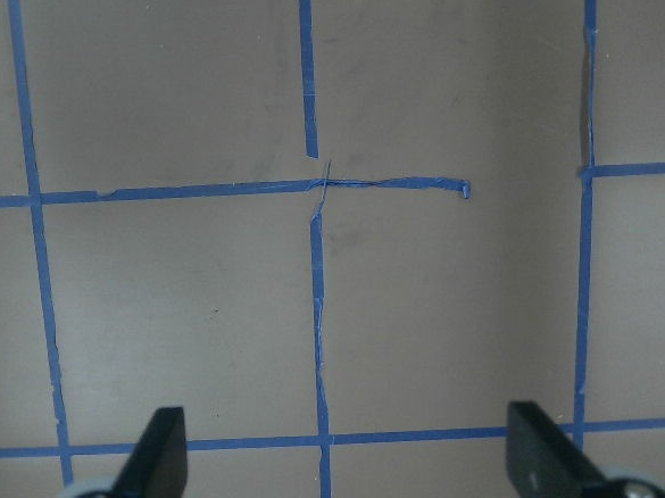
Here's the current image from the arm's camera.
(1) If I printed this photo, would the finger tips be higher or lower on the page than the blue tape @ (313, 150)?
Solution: lower
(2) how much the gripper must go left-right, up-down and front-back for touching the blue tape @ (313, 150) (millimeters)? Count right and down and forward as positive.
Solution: [-7, -92, 308]
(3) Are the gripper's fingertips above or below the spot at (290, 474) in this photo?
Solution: above
